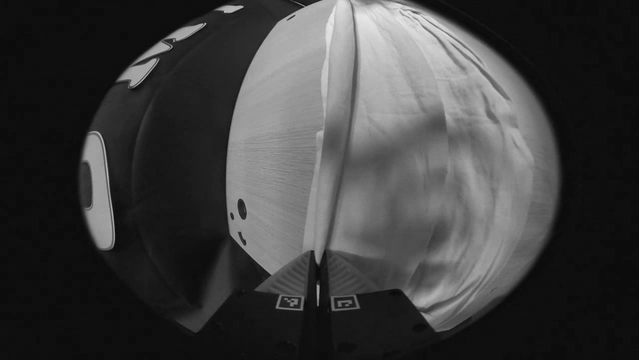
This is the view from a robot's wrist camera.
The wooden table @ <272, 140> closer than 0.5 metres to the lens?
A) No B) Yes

B) Yes

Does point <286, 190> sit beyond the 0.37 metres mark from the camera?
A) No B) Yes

A) No

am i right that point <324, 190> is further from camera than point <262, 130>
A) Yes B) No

B) No

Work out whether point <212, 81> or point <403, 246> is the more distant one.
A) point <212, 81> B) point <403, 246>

A) point <212, 81>

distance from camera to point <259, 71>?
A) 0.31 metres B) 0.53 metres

A) 0.31 metres

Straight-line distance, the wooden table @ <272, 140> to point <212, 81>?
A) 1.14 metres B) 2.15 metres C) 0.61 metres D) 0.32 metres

D) 0.32 metres

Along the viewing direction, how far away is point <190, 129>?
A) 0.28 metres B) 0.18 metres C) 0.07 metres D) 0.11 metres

A) 0.28 metres

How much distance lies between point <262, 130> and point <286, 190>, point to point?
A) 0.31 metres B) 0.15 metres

B) 0.15 metres

